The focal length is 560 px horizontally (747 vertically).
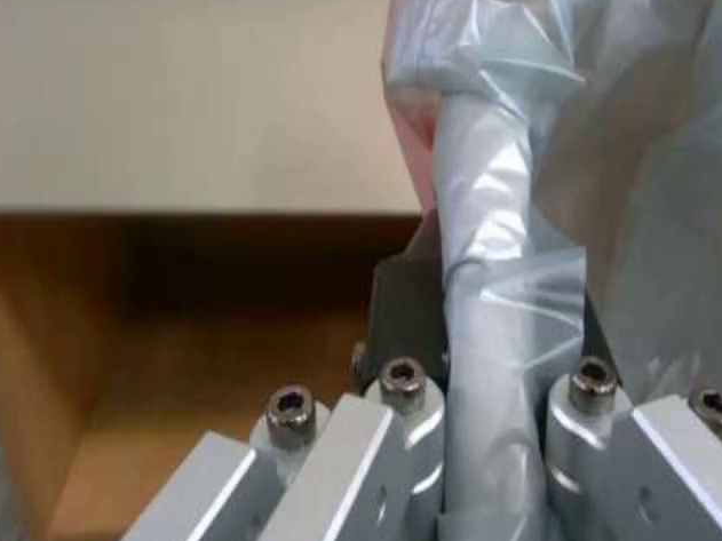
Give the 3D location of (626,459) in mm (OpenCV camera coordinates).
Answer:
(42, 22, 85)

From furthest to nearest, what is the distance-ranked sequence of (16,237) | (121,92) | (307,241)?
(307,241), (16,237), (121,92)

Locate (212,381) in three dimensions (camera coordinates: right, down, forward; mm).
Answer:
(-136, 76, 536)

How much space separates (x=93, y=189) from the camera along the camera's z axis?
31.4cm

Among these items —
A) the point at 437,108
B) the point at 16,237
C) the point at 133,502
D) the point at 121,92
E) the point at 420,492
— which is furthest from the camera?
the point at 133,502

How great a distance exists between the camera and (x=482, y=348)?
0.345 feet

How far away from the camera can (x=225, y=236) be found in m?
0.682

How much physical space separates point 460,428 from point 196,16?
0.226m

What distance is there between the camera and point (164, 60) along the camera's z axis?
0.282 metres

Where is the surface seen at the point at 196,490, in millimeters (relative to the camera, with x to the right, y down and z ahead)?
(-23, 24, 84)

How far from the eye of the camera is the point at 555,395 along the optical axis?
9.9 cm

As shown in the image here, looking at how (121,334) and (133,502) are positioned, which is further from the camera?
(121,334)

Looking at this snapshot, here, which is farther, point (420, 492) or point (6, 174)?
point (6, 174)

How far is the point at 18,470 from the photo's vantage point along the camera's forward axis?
0.401 m

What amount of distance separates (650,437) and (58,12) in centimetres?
28.5

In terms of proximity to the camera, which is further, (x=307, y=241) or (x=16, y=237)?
(x=307, y=241)

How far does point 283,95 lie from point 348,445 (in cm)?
23.0

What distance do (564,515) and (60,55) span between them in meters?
0.277

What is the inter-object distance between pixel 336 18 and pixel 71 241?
0.964ft

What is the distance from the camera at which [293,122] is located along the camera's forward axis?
0.987 ft

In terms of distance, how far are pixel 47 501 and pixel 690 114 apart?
453mm

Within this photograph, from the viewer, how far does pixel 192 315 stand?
59.2cm

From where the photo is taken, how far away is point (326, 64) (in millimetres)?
286
